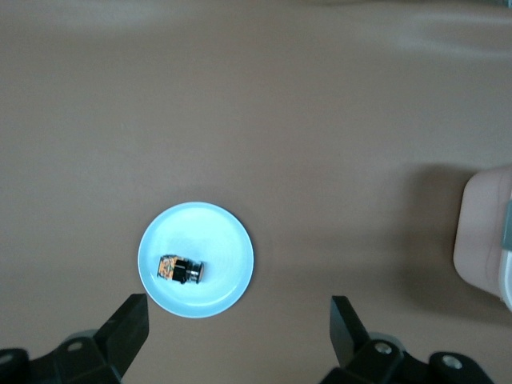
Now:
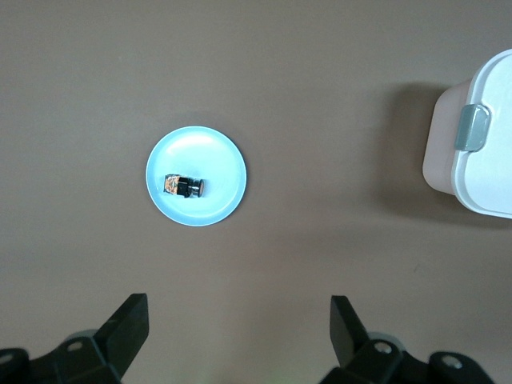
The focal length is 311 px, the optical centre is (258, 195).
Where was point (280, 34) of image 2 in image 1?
[296, 109]
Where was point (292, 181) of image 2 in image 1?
[305, 267]
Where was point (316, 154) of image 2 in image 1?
[333, 237]
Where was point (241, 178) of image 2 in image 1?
[247, 263]
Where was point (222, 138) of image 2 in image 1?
[227, 216]
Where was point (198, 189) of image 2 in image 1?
[198, 274]
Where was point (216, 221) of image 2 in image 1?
[216, 312]
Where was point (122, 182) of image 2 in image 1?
[110, 261]
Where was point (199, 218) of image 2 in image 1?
[197, 307]
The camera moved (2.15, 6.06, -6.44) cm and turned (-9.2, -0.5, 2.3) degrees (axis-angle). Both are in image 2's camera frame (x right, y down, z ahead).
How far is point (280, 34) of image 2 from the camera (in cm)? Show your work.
In image 1: (296, 109)
Lens distortion: small
Corrected for the turn = (296, 109) rotated by (9.2, 0.5, -2.3) degrees = (296, 50)
Disparity in x = 296 − 280 = 16 px
Pixels from centre = 296 − 258 = 38 px
Depth = (focal length × move right − pixels from centre × move ahead) ÷ disparity = (311 × 2.15 − 38 × (-6.44)) ÷ 16 = (668.65 − (-244.72)) ÷ 16 = 913.37 ÷ 16 = 57.1 cm
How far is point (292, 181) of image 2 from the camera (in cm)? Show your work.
In image 1: (305, 267)
Lens distortion: small
Corrected for the turn = (305, 267) rotated by (9.2, 0.5, -2.3) degrees = (308, 214)
Disparity in y = 214 − 181 = 33 px
Pixels from centre = 214 − 195 = 19 px
Depth = (focal length × move down − pixels from centre × move ahead) ÷ disparity = (311 × 6.06 − 19 × (-6.44)) ÷ 33 = (1884.66 − (-122.36)) ÷ 33 = 2007.02 ÷ 33 = 60.8 cm
